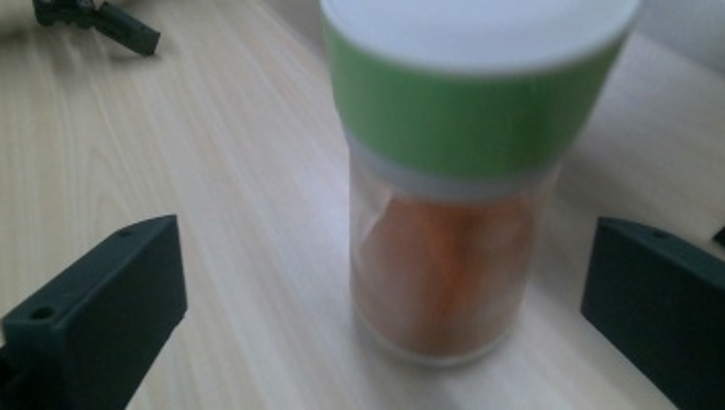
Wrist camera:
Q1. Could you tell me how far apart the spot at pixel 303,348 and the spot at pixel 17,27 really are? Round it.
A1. about 16 inches

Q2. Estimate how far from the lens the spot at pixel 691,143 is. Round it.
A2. about 10 inches

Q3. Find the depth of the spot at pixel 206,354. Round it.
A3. about 8 inches

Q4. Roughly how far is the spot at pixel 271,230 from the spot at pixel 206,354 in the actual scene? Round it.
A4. about 3 inches

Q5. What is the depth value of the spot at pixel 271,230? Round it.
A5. about 9 inches

